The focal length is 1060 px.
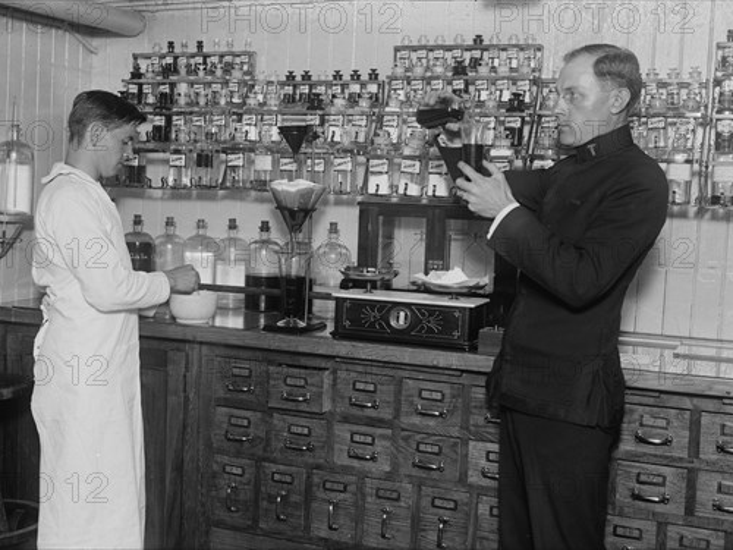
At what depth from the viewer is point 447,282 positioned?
412 cm

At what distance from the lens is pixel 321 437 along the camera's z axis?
408 centimetres

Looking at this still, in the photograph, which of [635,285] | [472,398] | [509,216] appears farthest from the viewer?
[635,285]

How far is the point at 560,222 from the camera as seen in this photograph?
10.3 ft

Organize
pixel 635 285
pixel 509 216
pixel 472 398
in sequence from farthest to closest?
pixel 635 285 > pixel 472 398 > pixel 509 216

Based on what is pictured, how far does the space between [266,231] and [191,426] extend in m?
1.06

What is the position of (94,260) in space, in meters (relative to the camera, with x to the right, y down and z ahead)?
(-0.84, -0.05, 3.25)

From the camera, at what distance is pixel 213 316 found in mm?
4495

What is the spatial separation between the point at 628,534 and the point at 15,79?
11.2ft

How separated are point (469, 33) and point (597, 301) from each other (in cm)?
211

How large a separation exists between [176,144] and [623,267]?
2.74m

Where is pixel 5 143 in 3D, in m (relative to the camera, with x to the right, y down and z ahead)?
(-1.67, -0.61, 4.88)

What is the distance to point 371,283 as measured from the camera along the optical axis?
4.40 metres

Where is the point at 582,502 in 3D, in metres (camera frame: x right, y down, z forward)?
(0.62, 0.65, 3.06)

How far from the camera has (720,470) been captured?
354 centimetres

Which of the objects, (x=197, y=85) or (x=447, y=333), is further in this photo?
(x=197, y=85)

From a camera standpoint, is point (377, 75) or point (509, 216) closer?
point (509, 216)

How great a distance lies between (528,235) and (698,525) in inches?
52.6

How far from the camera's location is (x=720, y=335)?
4.48m

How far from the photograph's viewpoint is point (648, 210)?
9.72 feet

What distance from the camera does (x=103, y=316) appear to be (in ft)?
11.1

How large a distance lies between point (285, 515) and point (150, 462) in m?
0.63
